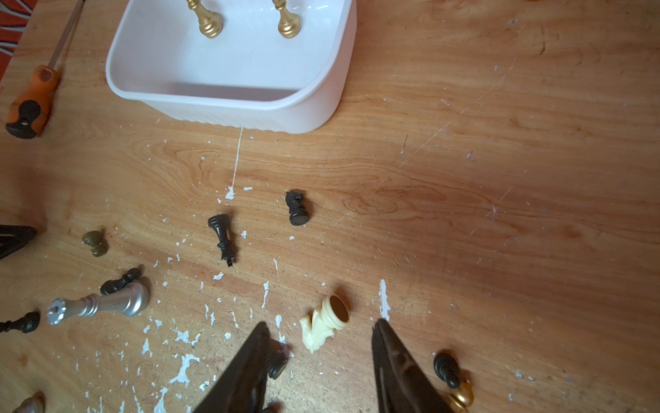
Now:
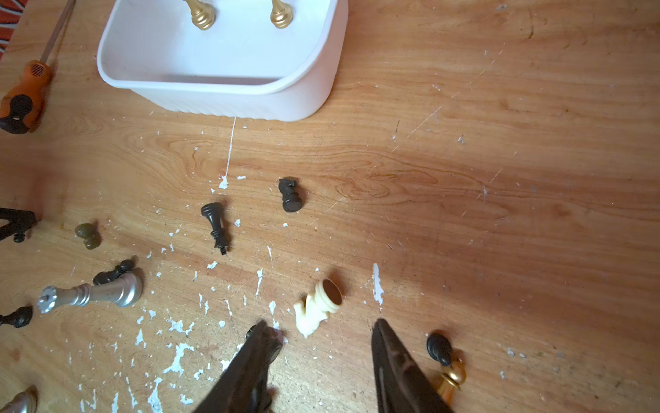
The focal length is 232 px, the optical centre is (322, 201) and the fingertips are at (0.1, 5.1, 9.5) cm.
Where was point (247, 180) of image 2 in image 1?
[253, 192]
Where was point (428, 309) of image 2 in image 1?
[435, 327]
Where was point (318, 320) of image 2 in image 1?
[324, 335]
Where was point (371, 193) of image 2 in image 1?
[378, 208]
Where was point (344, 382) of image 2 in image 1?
[350, 399]
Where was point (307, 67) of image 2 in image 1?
[317, 84]
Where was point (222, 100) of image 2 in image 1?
[230, 113]
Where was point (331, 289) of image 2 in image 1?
[337, 304]
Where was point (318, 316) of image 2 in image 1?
[324, 331]
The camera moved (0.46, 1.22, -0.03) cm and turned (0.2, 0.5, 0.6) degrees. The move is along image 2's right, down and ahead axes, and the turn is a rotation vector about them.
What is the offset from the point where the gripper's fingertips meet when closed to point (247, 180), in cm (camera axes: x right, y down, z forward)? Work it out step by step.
In image 1: (253, 192)
Lens distortion: small, but non-square pixels can throw off triangulation
Depth: about 23.5 cm
Right of the camera = (x - centre x) * depth / focal length = (247 - 322) * 23.5 / 232 = -7.6 cm
Down from the camera = (y - centre y) * depth / focal length = (180 - 201) * 23.5 / 232 = -2.1 cm
Offset = (right, down, depth) - fingertips = (-7.6, -2.1, 23.5) - (0.1, 5.1, 9.5) = (-7.7, -7.2, 14.0) cm
Is that point where the fingertips would close? no
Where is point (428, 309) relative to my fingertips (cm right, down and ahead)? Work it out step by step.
In image 1: (435, 327)
Lens distortion: small
Corrected for the turn = (435, 327) rotated by (-0.2, -0.5, -0.6) degrees = (434, 326)
Parallax in y = 326 - 309 = 17 px
Pixels from centre = 326 - 201 = 125 px
Depth = (focal length * move down - pixels from centre * move ahead) / parallax = (232 * 1.22 - 125 * (-0.03)) / 17 = (283.04 - (-3.75)) / 17 = 286.79 / 17 = 16.9 cm
Right of the camera: about 7.7 cm
Down from the camera: about 7.3 cm
Offset = (right, down, depth) - fingertips = (7.7, 7.3, 16.9) - (0.1, 5.1, 9.5) = (7.6, 2.2, 7.4) cm
Is that point where the fingertips would close? no
